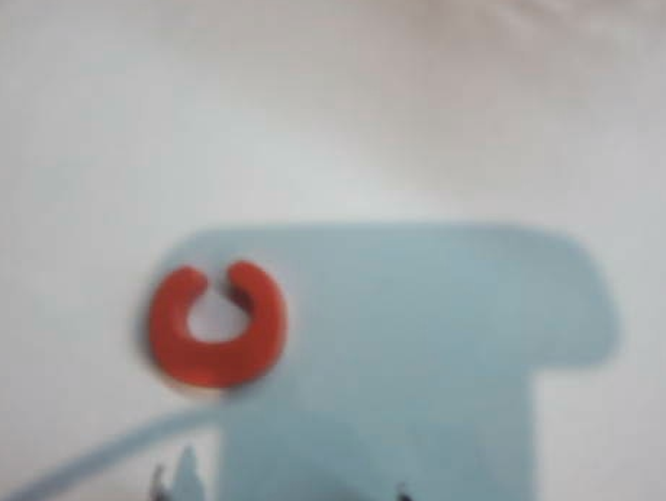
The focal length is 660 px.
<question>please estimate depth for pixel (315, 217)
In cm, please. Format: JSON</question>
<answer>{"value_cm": 12.3}</answer>
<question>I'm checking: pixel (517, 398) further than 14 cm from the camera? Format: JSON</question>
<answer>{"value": false}</answer>
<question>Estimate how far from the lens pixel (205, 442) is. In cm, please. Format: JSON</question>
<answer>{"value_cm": 11.5}</answer>
